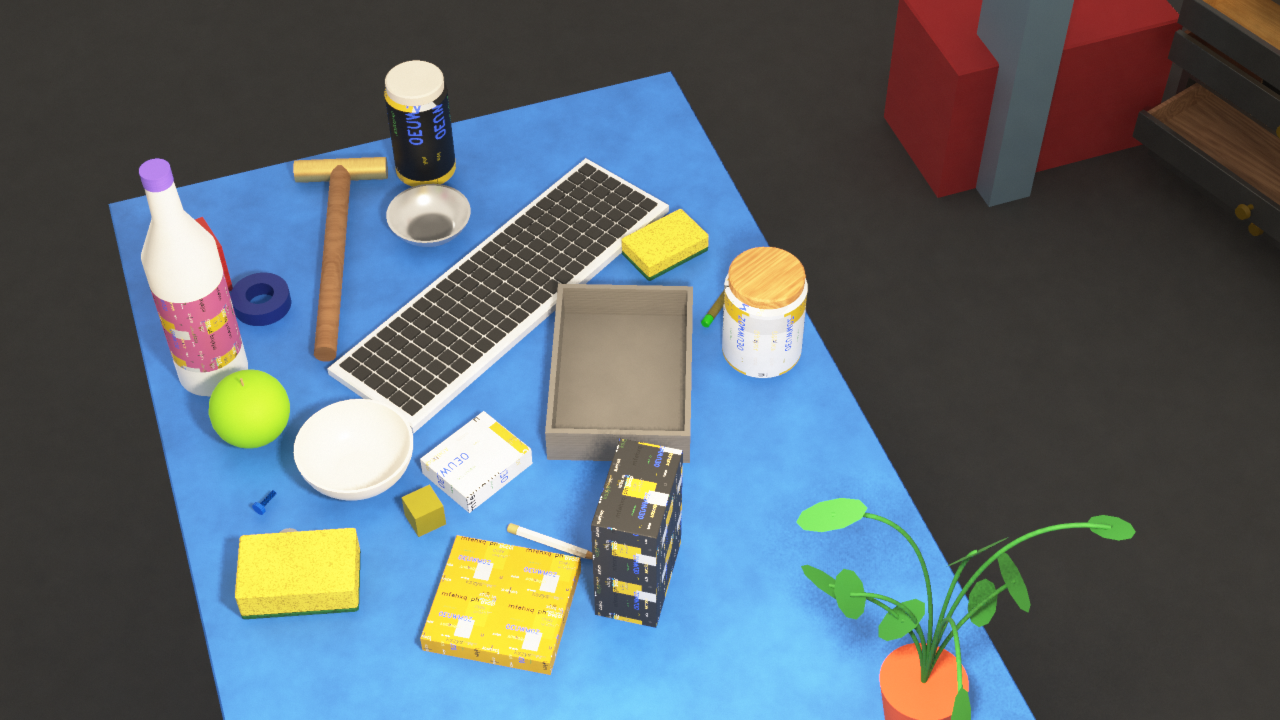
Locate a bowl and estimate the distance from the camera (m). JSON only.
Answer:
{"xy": [354, 449], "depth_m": 1.851}

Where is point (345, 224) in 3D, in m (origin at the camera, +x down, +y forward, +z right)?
(-0.159, 2.052, -0.345)

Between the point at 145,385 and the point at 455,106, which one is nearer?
the point at 145,385

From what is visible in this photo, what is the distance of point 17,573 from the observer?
2.706 m

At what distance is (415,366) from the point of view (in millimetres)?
1909

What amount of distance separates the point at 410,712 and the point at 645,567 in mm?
262

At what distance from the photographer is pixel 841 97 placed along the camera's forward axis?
3.420 metres

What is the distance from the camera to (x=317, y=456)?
1.834 metres

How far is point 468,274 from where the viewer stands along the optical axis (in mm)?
2002

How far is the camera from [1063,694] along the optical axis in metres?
2.558

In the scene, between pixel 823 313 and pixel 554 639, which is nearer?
pixel 554 639

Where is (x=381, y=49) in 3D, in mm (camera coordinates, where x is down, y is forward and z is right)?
(-625, 3524, -520)

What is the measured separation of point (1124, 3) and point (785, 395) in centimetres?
157.1

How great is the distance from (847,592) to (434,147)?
85.1 cm

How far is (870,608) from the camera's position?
5.655ft

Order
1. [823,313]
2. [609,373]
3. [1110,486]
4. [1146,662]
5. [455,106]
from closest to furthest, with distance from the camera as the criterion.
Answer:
1. [609,373]
2. [1146,662]
3. [1110,486]
4. [823,313]
5. [455,106]

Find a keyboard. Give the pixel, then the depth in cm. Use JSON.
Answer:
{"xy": [496, 293], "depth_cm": 197.9}

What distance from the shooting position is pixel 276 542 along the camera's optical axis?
173.0 cm

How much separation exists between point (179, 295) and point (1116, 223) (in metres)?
1.949
